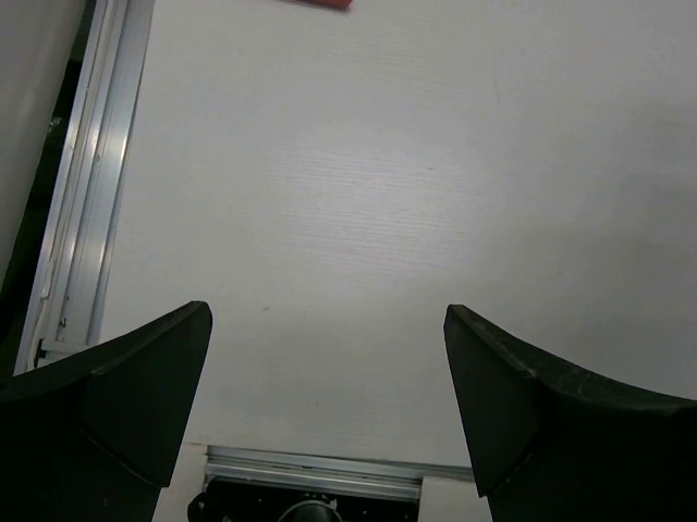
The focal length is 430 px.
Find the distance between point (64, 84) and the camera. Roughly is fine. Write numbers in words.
Four hundred ninety-one millimetres.
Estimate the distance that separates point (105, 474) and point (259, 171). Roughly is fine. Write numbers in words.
Three hundred seventy millimetres.
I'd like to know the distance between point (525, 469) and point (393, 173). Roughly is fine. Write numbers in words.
Three hundred seventy-eight millimetres.
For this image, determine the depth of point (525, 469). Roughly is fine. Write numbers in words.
Eighty-four millimetres.
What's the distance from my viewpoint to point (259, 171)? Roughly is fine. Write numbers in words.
Four hundred twenty-nine millimetres.
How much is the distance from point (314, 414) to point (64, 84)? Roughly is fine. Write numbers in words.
Four hundred sixty-eight millimetres.
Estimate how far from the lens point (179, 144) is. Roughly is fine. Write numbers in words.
Four hundred twenty-six millimetres.
